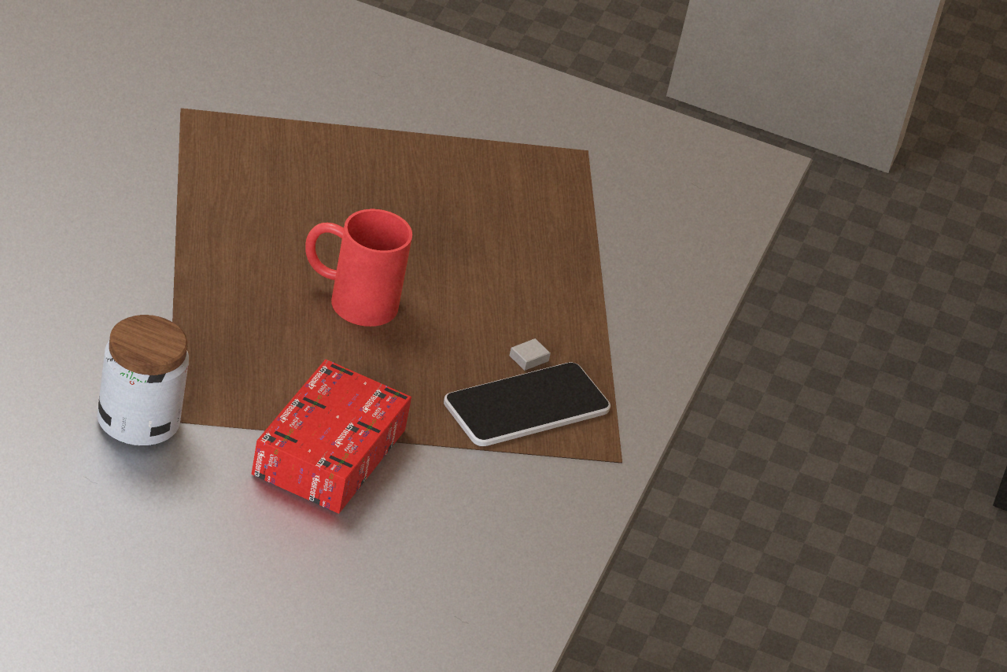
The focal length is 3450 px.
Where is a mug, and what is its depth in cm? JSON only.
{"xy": [366, 265], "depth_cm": 334.0}
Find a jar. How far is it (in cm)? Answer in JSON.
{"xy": [143, 380], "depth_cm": 314.4}
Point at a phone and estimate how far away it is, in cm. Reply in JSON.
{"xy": [526, 404], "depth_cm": 332.6}
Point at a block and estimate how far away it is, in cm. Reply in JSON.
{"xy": [529, 354], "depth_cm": 337.7}
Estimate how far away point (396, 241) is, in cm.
339.0
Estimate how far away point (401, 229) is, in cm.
337.6
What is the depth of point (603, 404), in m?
3.345
